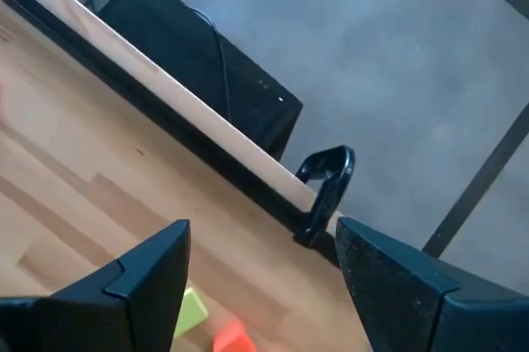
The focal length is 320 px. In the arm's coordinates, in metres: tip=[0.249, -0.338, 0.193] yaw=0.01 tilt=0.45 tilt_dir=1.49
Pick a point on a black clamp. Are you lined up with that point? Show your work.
Black clamp: at (323, 191)
Going straight down, the gripper lands at: (237, 213)
Gap right in the picture ≈ 0.076 m
Gap up in the picture ≈ 0.021 m
Picture right, in the arm's axes = (cos(yaw), sin(yaw)) = (cos(0.01), sin(0.01)) = (1.000, 0.010)
Picture up, in the arm's axes = (-sin(yaw), cos(yaw)) = (-0.010, 1.000)
Move = gap right · picture right + gap up · picture up = 0.076 · (1.000, 0.010) + 0.021 · (-0.010, 1.000) = (0.076, 0.022) m
Target = tip + move = (0.249, -0.338) + (0.076, 0.022) = (0.325, -0.316) m
Length of the move = √(0.076² + 0.022²) = 0.079 m
Lined up (within 0.02 m)? 0.079 ≥ 0.02, so no
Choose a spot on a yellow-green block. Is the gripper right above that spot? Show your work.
Yellow-green block: at (192, 308)
Going straight down, the gripper lands at: (237, 213)
Gap right in the picture ≈ -0.041 m
Gap up in the picture ≈ -0.087 m
Picture right, in the arm's axes = (cos(yaw), sin(yaw)) = (cos(0.01), sin(0.01)) = (1.000, 0.010)
Picture up, in the arm's axes = (-sin(yaw), cos(yaw)) = (-0.010, 1.000)
Move = gap right · picture right + gap up · picture up = -0.041 · (1.000, 0.010) + (-0.087) · (-0.010, 1.000) = (-0.040, -0.087) m
Target = tip + move = (0.249, -0.338) + (-0.040, -0.087) = (0.209, -0.425) m
Length of the move = √((-0.040)² + (-0.087)²) = 0.096 m
Lined up (within 0.02 m)? 0.096 ≥ 0.02, so no
